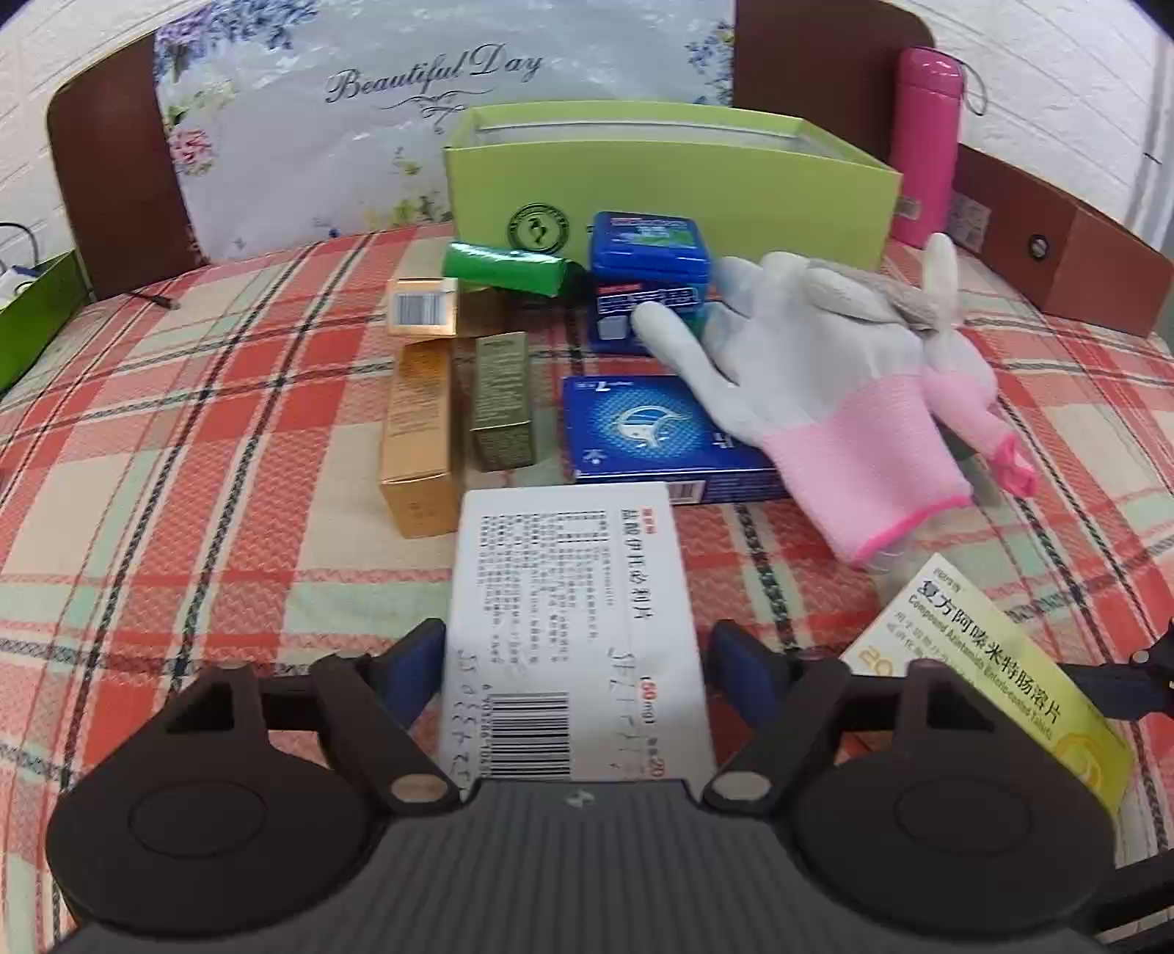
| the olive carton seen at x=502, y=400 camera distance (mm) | 202 |
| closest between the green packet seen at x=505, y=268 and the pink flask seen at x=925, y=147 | green packet |
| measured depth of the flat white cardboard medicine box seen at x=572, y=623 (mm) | 135 |
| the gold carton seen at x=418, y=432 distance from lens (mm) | 181 |
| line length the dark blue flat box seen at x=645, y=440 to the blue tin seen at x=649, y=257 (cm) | 9.0 |
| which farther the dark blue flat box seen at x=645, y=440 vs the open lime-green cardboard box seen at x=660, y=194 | open lime-green cardboard box |
